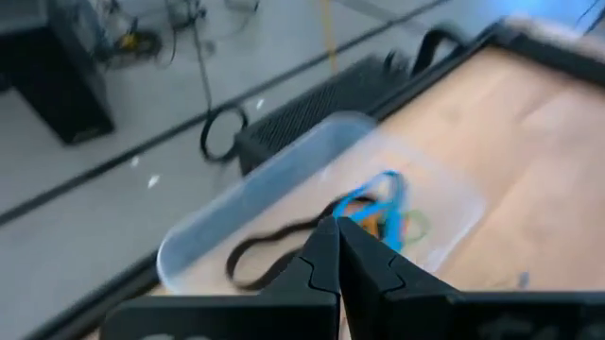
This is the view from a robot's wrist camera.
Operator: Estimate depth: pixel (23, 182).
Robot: About 1.332 metres
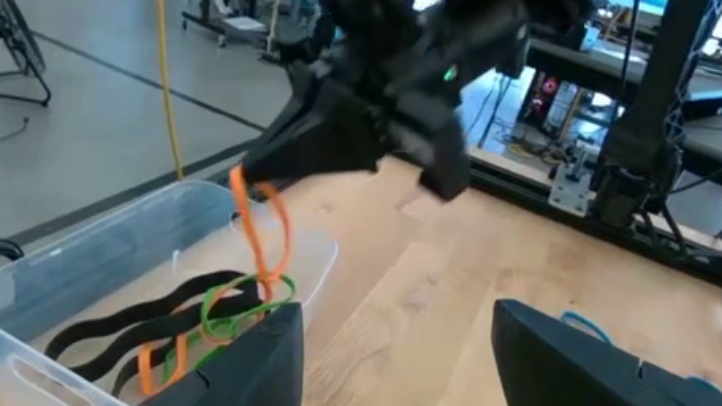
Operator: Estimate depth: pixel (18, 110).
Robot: About 2.323 metres
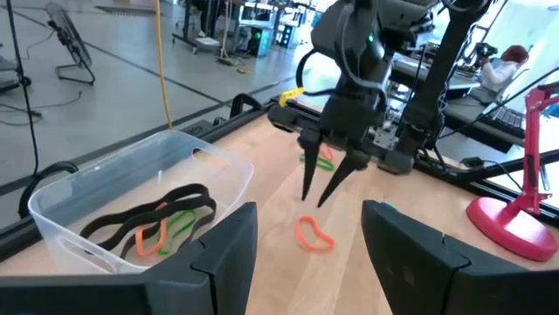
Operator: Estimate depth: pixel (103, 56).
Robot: About 2.943 metres
